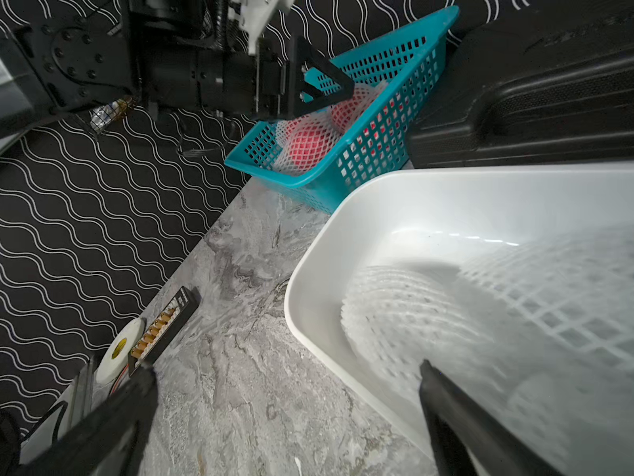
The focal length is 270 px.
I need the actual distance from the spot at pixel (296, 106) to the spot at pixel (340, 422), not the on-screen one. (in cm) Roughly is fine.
The distance is about 28 cm.
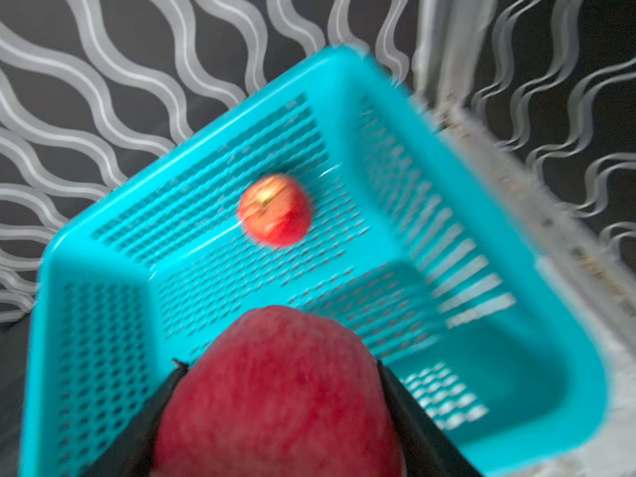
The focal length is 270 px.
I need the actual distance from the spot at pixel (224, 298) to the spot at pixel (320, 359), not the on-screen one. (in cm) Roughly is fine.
The distance is about 24 cm.
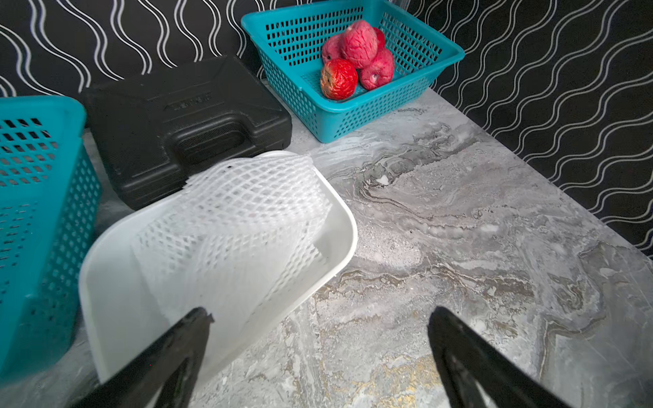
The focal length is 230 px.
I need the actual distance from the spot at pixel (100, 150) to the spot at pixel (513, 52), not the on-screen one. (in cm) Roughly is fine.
The distance is about 69 cm.
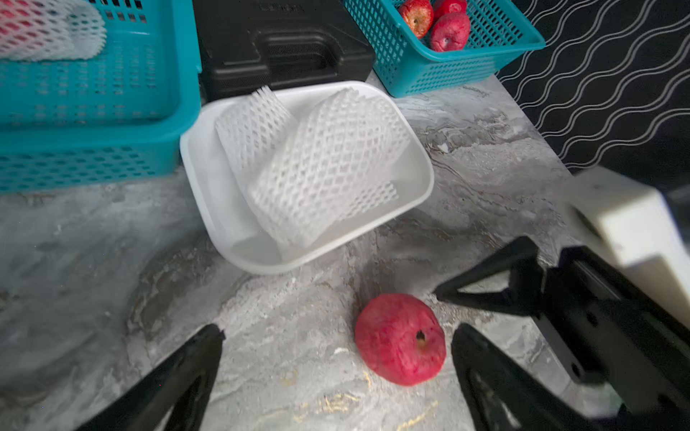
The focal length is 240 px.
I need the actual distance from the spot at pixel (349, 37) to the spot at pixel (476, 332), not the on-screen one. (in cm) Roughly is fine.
The distance is about 35 cm.
